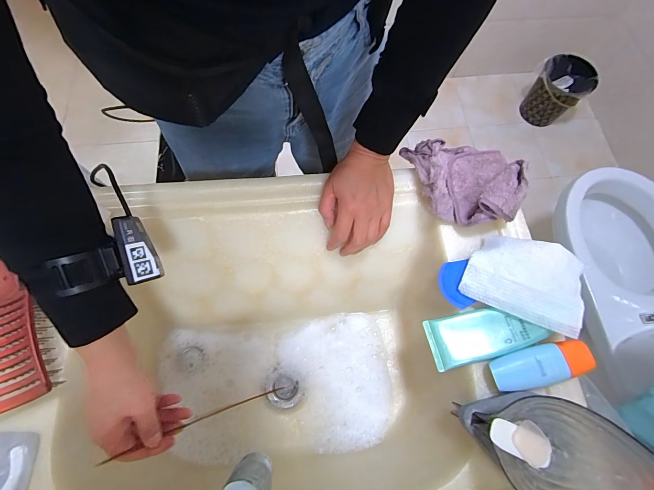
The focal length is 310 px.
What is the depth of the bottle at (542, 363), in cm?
35.2
